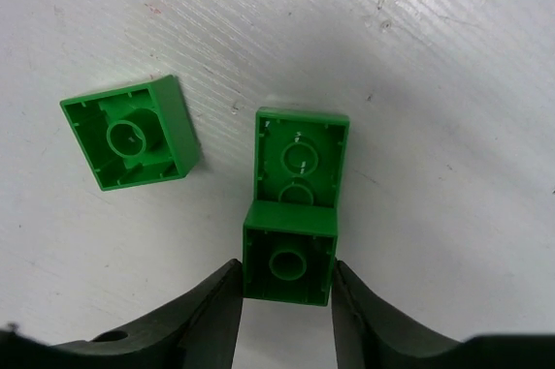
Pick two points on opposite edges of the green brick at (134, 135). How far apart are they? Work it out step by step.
True size ≈ 3.7 cm
Endpoints: (81, 148), (190, 123)
Size in the image = √((190 - 81)² + (148 - 123)²) = 112 px
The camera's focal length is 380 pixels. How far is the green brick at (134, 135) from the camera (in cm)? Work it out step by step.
Distance = focal length × true size / size in the image = 380 × 3.7 / 112 = 12.6 cm
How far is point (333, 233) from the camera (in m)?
0.126
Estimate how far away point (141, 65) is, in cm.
13.3
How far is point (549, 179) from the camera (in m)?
0.145
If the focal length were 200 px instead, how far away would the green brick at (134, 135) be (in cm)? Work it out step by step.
Distance = focal length × true size / size in the image = 200 × 3.7 / 112 = 6.6 cm
